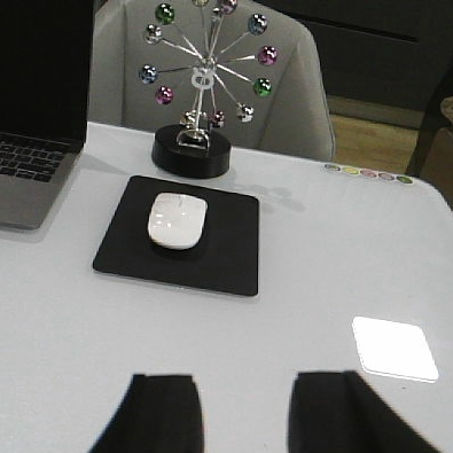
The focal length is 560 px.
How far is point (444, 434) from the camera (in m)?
0.46
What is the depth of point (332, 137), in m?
0.90
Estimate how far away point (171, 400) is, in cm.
10.0
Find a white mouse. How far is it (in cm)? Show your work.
Pixel: (176, 215)
Endpoints: (149, 215), (202, 226)
Span in pixels = √((202 − 149)² + (226 − 215)²) = 54 px
True span ≈ 5.7 cm
Distance = focal length × true span / span in pixels = 560 × 5.7 / 54 = 59.1 cm
